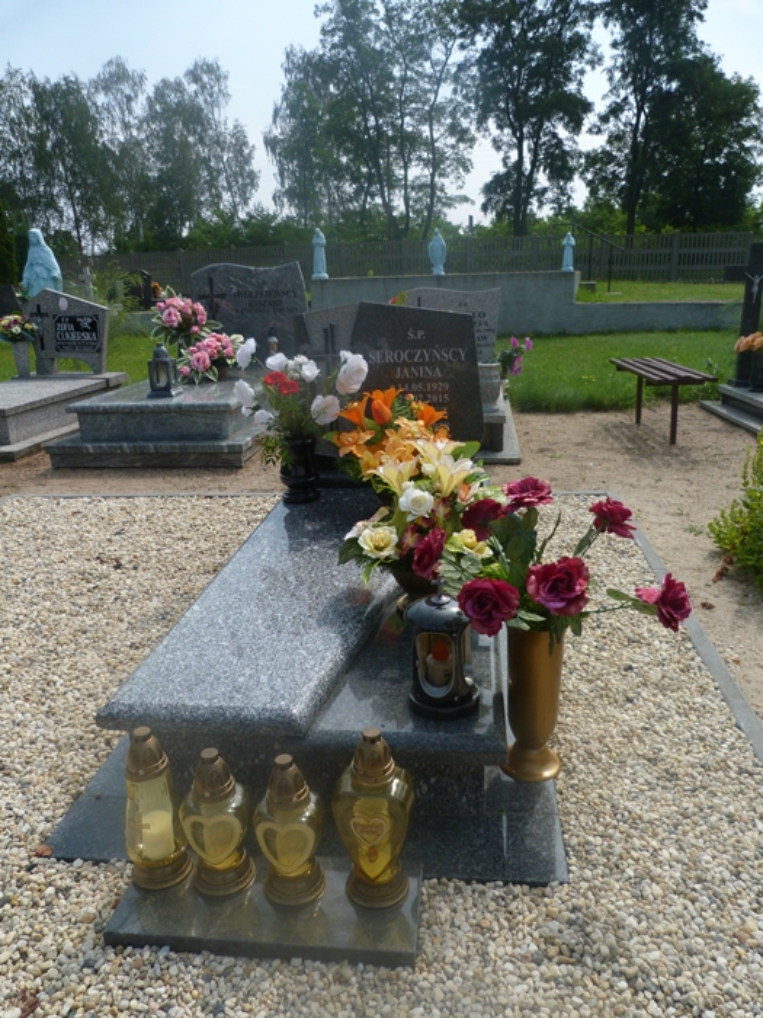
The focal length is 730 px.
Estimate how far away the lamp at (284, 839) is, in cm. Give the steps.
Opposite edges: (285, 754), (290, 907)
Physical size ≈ 28.8 cm
Size in pixels = √((290 − 285)² + (907 − 754)²) = 153 px
Distance = focal length × physical size / size in pixels = 730 × 28.8 / 153 = 137.4 cm
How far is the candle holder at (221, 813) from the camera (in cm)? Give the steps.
Opposite edges: (208, 748), (222, 896)
Physical size ≈ 25.4 cm
Size in pixels = √((222 − 208)² + (896 − 748)²) = 149 px
Distance = focal length × physical size / size in pixels = 730 × 25.4 / 149 = 124.4 cm
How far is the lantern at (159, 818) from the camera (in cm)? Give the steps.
Opposite edges: (134, 729), (165, 889)
Physical size ≈ 31.4 cm
Size in pixels = √((165 − 134)² + (889 − 729)²) = 163 px
Distance = focal length × physical size / size in pixels = 730 × 31.4 / 163 = 140.6 cm
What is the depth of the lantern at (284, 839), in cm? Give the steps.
Opposite edges: (286, 754), (290, 906)
Physical size ≈ 28.6 cm
Size in pixels = √((290 − 286)² + (906 − 754)²) = 152 px
Distance = focal length × physical size / size in pixels = 730 × 28.6 / 152 = 137.4 cm
